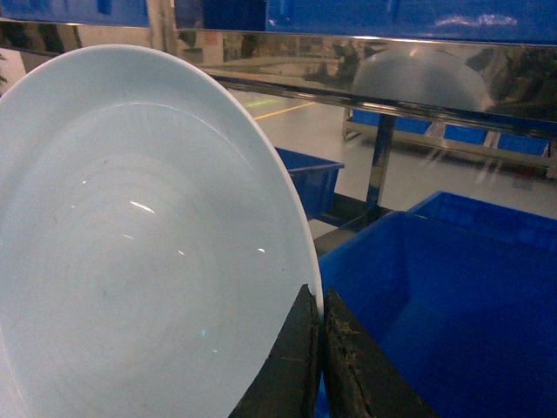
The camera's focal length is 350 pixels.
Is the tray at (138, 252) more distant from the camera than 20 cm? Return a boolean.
False
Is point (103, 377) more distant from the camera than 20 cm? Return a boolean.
False
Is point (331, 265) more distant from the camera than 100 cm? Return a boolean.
False
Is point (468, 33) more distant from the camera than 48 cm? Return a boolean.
False
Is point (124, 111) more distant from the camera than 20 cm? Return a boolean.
False
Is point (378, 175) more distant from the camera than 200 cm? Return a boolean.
False
